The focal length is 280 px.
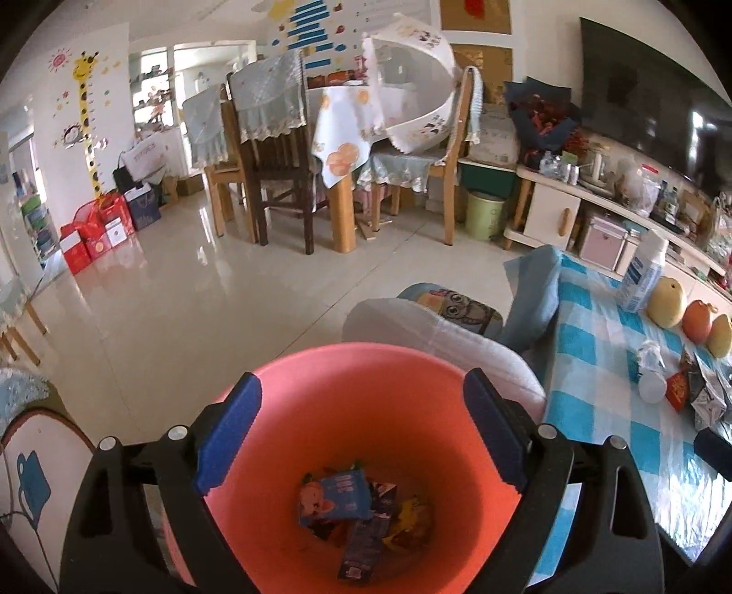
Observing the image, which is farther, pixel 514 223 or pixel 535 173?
pixel 514 223

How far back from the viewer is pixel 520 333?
0.317 m

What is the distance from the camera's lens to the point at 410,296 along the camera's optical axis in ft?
2.066

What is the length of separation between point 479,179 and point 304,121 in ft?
3.003

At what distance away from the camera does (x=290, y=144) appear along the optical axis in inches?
39.79

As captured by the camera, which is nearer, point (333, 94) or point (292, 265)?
point (333, 94)

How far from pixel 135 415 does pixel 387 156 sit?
1461mm

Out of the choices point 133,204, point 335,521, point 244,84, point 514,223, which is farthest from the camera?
point 133,204

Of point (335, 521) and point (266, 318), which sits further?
point (266, 318)

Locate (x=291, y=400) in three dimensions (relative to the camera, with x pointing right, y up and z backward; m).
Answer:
(-0.055, -0.080, -0.205)

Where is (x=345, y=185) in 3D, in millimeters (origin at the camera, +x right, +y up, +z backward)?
(-69, 484, -1133)

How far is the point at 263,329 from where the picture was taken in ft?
3.113

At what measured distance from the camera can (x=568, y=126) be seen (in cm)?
84.2

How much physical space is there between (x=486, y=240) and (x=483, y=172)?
373mm

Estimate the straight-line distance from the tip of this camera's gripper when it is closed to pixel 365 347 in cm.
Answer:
6.8

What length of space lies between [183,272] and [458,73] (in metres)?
1.655

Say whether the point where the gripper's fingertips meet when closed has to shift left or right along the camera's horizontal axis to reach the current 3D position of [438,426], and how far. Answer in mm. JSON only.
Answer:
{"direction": "right", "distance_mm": 62}

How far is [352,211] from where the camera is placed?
4.053ft

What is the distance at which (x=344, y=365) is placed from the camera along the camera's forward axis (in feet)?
0.667

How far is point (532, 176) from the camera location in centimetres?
103.2

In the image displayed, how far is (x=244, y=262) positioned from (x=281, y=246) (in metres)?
0.214

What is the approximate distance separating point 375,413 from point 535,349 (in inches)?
9.01

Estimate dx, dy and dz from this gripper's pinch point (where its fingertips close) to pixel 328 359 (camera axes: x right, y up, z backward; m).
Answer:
(-0.024, -0.010, -0.069)

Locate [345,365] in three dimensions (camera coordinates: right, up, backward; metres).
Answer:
(-0.012, -0.050, -0.204)

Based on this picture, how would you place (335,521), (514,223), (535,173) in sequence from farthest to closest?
1. (514,223)
2. (535,173)
3. (335,521)

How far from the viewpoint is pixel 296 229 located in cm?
157.5

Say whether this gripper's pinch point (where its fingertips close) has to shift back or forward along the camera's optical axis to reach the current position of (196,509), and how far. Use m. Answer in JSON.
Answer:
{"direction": "back", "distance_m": 0.091}
